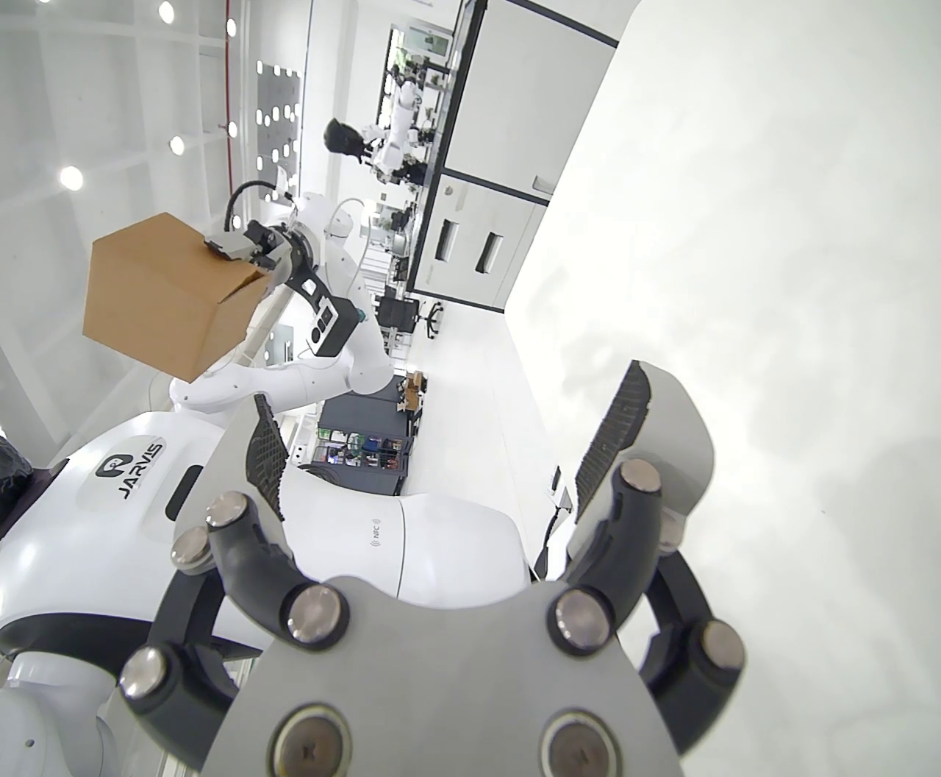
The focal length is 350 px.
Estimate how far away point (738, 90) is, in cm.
30.6
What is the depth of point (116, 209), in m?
4.288
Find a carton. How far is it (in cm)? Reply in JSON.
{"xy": [165, 293], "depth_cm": 23.0}
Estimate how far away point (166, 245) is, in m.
0.249
